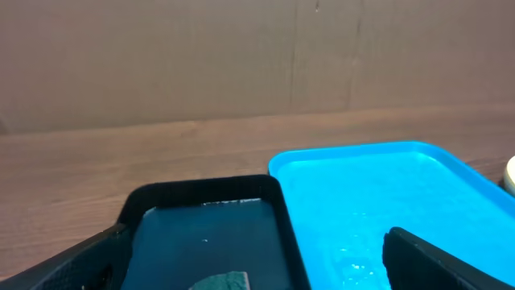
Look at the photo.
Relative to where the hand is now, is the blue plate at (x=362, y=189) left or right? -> To bring the tool in line with the blue plate at (x=362, y=189), nudge it right.
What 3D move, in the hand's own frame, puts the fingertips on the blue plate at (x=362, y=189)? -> The TCP reaches the blue plate at (x=362, y=189) after a tool-frame translation of 5.9 inches right, 5.9 inches down and 9.4 inches forward.
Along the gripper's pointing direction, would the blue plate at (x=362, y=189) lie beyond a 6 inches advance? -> Yes
